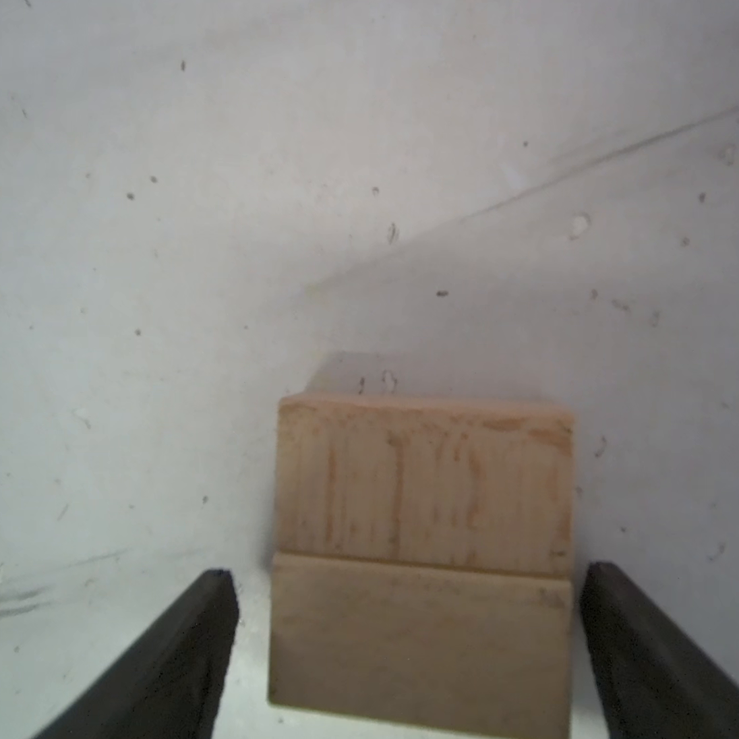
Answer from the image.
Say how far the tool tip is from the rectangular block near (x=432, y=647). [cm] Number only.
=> 1
